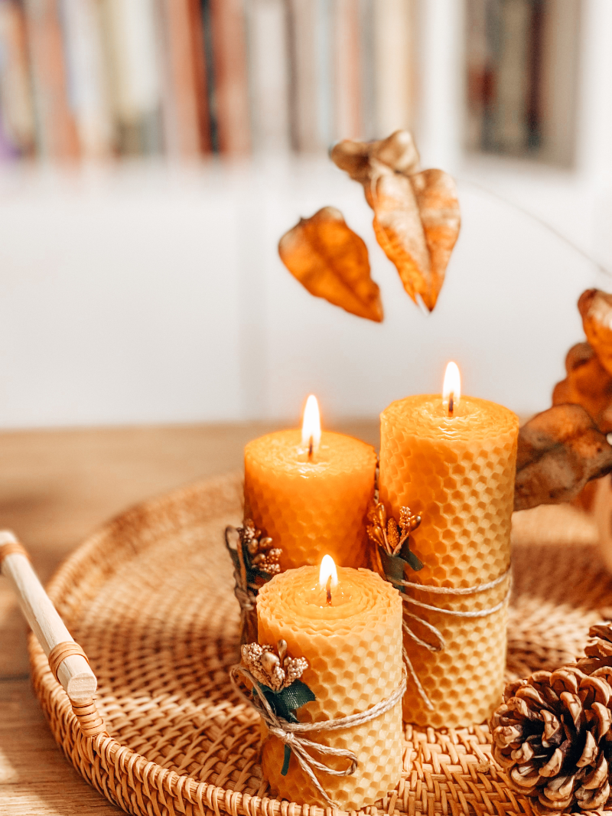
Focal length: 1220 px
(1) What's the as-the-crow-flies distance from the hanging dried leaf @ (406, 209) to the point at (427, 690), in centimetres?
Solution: The distance is about 20.0 centimetres.
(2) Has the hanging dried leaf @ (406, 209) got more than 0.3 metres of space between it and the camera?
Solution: Yes.
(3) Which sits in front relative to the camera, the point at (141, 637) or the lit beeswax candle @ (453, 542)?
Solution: It looks like the lit beeswax candle @ (453, 542) is nearer.
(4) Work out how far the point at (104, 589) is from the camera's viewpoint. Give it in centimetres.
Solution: Somewhere near 64.0 centimetres.
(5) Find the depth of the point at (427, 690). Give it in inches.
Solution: 20.1 inches, roughly.
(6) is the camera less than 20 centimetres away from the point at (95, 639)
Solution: No.
